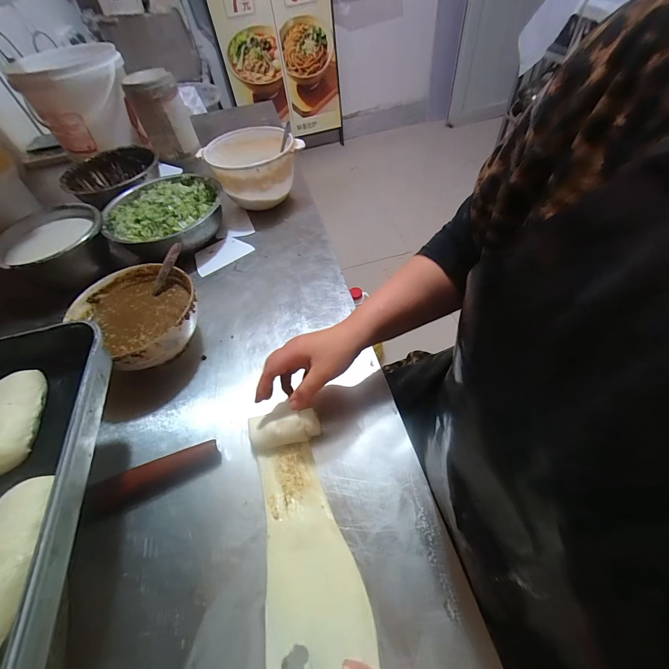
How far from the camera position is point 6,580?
223 mm

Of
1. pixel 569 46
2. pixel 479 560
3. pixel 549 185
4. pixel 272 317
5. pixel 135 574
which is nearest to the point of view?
pixel 549 185

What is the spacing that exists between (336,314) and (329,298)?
39 millimetres

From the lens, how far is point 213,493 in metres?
0.377

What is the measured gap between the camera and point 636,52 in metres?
0.152

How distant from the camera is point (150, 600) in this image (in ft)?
1.056

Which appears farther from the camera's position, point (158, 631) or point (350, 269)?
point (350, 269)

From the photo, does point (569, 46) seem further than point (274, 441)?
Yes

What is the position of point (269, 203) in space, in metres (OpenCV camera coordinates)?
(-0.147, -0.297, 0.724)

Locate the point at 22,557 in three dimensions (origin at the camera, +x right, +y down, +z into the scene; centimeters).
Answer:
(-22.8, 16.3, 23.3)

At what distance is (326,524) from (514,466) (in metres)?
0.221

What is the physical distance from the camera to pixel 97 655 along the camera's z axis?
299 millimetres

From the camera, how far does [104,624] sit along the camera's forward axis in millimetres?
313

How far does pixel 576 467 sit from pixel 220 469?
1.182 ft

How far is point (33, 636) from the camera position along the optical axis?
0.708 feet

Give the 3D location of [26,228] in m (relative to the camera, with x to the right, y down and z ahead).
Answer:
(-0.616, -0.211, 0.637)

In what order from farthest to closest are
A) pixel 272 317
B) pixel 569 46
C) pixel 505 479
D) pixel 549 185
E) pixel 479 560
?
pixel 569 46
pixel 272 317
pixel 479 560
pixel 505 479
pixel 549 185

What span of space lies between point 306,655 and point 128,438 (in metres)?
0.325

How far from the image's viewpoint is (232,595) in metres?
0.319

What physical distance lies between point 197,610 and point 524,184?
45.9cm

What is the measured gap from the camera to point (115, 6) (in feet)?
5.290

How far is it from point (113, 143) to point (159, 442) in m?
0.929

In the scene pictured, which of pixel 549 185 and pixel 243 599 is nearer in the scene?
pixel 549 185
